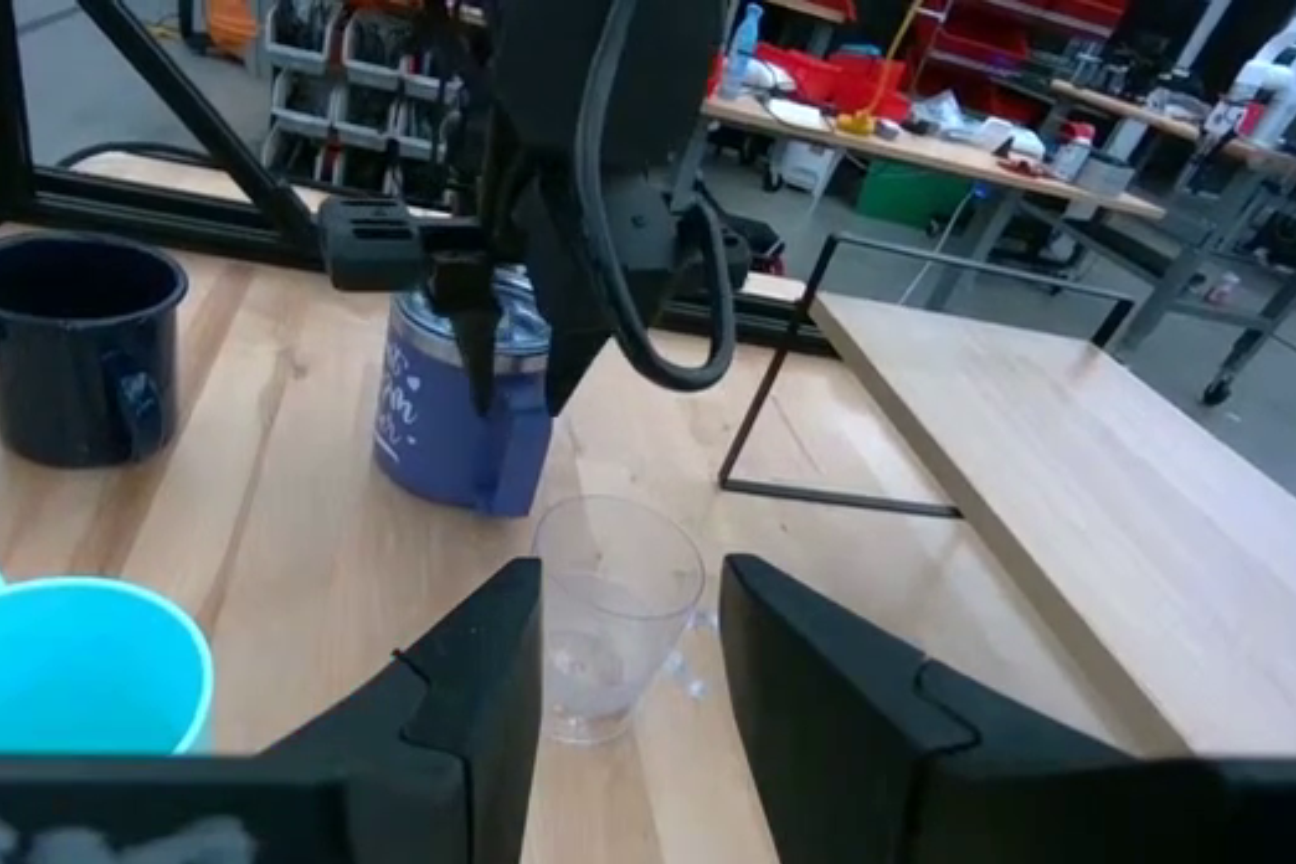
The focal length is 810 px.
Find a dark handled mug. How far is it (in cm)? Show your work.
Position in the image: (70, 296)
Opposite edges: (69, 234), (69, 465)
Span in pixels = 465 - 234 = 231 px
Actual span ≈ 12.2 cm
Distance from the camera = focal length · actual span / span in pixels = 810 · 12.2 / 231 = 42.8 cm
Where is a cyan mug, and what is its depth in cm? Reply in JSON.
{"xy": [60, 666], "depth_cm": 25.4}
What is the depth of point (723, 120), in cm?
214.8
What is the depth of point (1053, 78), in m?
3.565
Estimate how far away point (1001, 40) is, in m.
4.191
